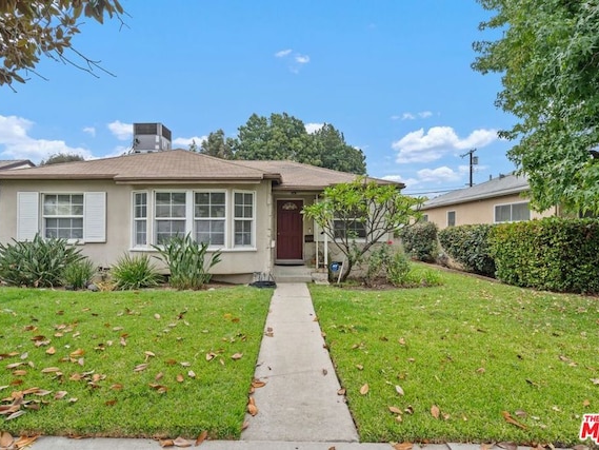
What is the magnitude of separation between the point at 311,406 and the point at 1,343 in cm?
430

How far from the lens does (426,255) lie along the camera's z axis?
17.1 m

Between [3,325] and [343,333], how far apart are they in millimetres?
5308

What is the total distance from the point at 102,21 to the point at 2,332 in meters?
4.91

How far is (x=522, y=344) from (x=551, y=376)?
1104 mm

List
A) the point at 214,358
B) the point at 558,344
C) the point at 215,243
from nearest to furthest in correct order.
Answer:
the point at 214,358
the point at 558,344
the point at 215,243

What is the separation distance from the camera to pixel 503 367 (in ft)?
13.5

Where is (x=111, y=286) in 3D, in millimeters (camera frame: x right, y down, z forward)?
(-4771, 1545, 8622)

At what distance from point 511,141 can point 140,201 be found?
41.6 ft

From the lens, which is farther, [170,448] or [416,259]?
[416,259]

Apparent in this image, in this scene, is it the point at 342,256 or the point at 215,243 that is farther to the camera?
the point at 342,256

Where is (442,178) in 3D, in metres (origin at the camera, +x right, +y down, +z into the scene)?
(15.70, -5.08, 38.03)

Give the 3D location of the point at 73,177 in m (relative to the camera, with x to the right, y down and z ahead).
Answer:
(-6.55, -1.37, 9.83)

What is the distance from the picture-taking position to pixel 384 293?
8302 millimetres

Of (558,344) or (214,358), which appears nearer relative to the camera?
(214,358)

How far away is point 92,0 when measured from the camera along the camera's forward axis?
2426 millimetres

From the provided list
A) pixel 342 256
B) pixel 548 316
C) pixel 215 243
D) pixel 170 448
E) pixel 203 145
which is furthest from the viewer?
pixel 203 145

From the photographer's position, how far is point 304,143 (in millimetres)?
36484

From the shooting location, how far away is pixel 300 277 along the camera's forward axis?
1024 cm

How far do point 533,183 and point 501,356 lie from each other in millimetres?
4482

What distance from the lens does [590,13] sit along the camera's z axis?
566 cm

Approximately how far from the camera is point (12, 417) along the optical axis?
114 inches

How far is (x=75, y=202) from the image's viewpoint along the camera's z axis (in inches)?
403
